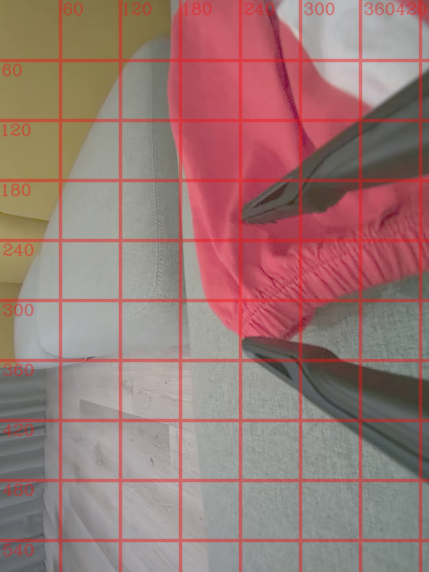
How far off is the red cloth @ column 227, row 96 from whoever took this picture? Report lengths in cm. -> 17.2
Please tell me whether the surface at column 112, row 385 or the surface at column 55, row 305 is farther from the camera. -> surface at column 112, row 385
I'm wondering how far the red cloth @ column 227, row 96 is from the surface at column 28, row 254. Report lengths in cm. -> 185.6
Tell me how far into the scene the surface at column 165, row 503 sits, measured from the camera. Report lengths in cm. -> 100.0
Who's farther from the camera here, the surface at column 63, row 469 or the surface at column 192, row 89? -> surface at column 63, row 469
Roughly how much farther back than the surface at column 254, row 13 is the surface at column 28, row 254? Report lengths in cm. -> 155.5
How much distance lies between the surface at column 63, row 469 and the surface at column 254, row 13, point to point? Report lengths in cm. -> 282.7
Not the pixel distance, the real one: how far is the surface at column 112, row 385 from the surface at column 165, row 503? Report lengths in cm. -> 63.8
